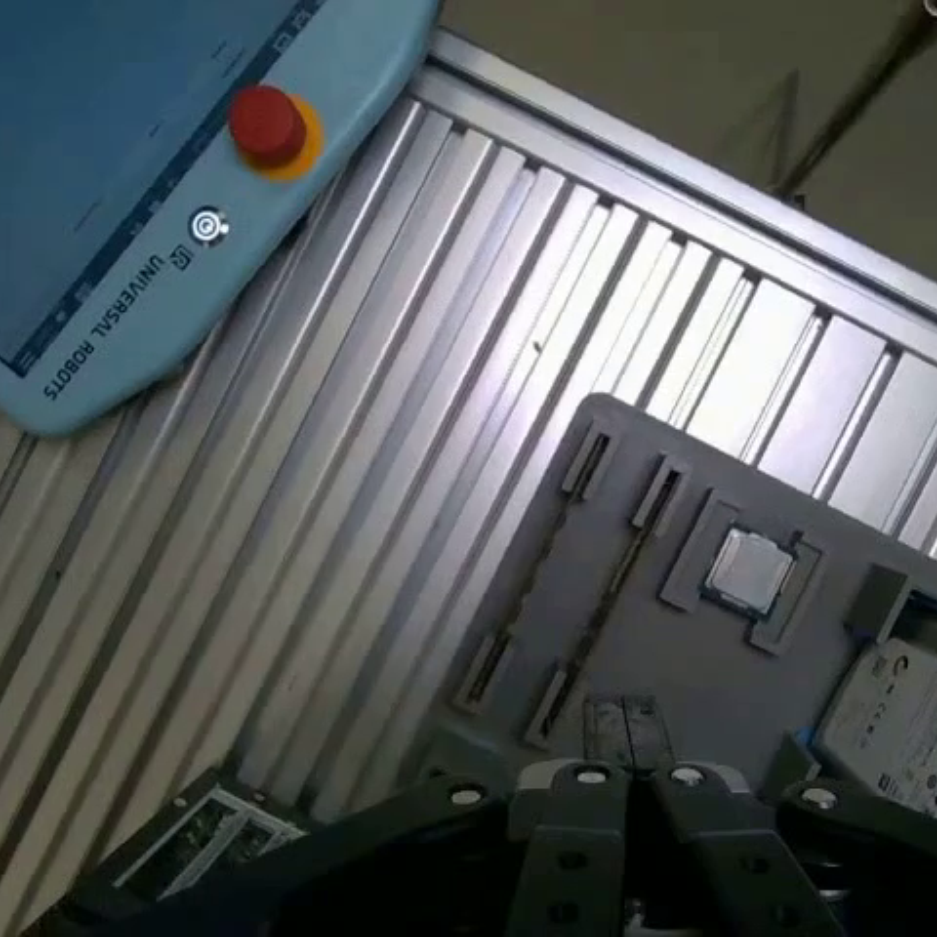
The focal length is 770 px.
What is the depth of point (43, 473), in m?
0.370
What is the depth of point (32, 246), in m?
0.335
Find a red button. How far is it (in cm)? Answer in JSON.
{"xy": [264, 122], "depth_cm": 30.8}
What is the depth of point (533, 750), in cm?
36.5
